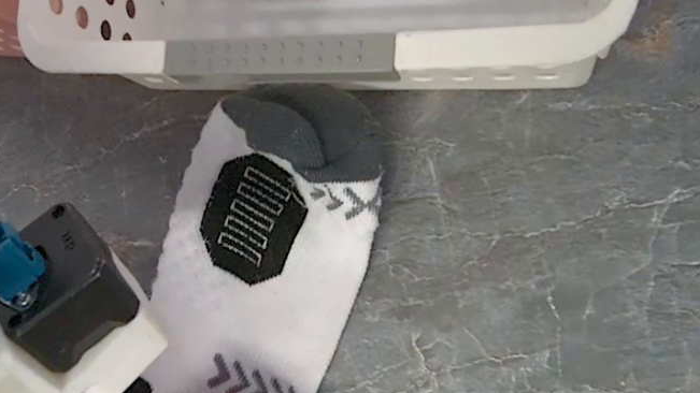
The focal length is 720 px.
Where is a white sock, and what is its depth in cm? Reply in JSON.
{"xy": [271, 224], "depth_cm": 30.5}
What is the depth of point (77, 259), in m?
0.192
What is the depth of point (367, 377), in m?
0.293
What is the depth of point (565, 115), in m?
0.273
